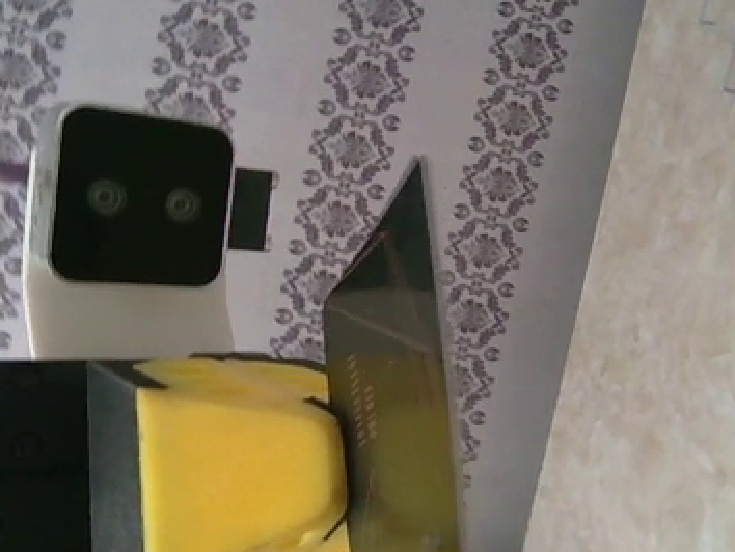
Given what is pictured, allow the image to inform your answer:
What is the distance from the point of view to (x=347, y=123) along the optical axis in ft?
2.277

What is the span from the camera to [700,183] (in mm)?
509

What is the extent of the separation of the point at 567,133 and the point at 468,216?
11.7 centimetres

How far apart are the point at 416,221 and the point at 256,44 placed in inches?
24.33

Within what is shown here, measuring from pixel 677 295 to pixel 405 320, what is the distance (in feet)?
1.484

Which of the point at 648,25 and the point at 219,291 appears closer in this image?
the point at 219,291

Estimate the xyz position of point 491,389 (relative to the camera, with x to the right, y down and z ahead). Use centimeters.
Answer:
(11.2, 10.2, 73.0)

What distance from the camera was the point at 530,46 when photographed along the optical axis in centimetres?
70.9

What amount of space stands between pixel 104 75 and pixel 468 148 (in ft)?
0.983

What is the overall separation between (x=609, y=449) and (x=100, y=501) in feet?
1.515

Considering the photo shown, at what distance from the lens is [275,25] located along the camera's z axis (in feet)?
2.227

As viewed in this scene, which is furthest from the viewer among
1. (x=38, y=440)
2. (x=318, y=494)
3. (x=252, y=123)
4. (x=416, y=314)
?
(x=252, y=123)

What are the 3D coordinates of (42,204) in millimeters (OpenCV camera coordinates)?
(-73, -16, 193)

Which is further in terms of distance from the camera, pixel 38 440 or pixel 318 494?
pixel 38 440

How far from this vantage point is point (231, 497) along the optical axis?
5.21 inches

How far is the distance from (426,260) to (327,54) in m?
0.623

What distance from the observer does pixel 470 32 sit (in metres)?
0.701

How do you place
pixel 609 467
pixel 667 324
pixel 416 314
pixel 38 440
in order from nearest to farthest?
pixel 416 314 < pixel 38 440 < pixel 667 324 < pixel 609 467

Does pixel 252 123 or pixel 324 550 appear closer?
pixel 324 550

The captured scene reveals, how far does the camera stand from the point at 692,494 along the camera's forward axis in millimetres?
449

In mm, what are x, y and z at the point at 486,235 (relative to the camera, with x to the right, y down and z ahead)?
(106, -36, 718)

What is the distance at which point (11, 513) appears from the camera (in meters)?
0.177

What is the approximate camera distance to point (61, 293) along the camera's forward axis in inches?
7.75
